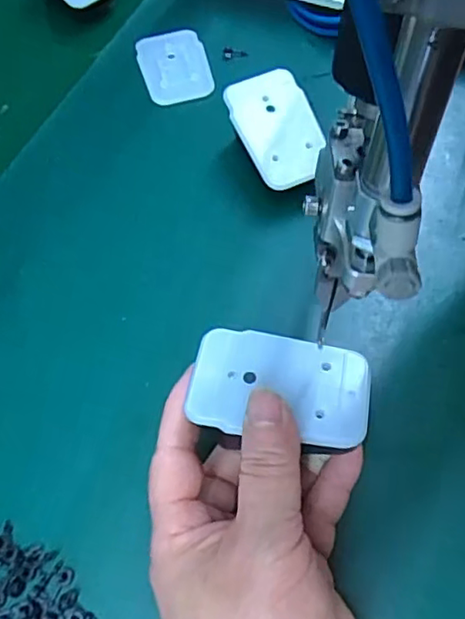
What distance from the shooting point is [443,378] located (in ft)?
0.991

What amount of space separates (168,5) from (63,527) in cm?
36.9

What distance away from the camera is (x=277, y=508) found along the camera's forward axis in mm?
203

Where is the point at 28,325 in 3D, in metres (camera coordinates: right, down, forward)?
(-0.109, 0.008, 0.327)

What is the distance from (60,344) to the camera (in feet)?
1.051

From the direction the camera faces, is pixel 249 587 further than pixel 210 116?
No

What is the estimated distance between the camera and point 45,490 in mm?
284

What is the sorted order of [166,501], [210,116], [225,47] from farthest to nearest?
[225,47] > [210,116] > [166,501]

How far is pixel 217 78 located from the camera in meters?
0.400

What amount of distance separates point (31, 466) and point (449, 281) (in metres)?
0.247

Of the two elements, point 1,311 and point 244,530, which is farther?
point 1,311

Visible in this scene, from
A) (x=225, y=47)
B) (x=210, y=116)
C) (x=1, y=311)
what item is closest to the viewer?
(x=1, y=311)

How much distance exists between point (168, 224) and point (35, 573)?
0.190 m

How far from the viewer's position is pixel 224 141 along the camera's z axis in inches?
14.30

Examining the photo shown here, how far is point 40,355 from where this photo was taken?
31.7 centimetres

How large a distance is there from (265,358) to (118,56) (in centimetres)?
28.4

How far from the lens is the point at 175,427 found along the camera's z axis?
0.243 m

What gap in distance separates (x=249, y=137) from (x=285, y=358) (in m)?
0.163

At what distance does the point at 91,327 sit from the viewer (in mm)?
325

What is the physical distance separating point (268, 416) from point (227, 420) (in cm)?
2.1

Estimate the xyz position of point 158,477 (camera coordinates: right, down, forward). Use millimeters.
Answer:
(-28, 64, 233)

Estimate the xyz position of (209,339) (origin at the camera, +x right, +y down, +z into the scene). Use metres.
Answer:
(-0.009, 0.012, 0.252)

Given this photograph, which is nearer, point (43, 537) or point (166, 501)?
point (166, 501)
